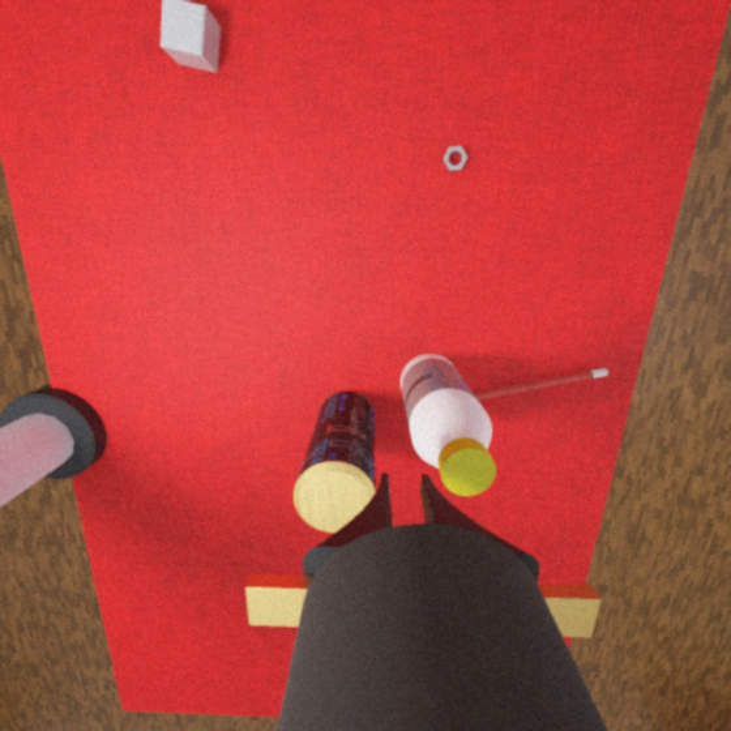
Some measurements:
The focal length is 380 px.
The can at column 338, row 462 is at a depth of 23.8 cm.
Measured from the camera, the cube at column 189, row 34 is 25.9 cm away.
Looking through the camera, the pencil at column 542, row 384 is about 35.1 cm away.
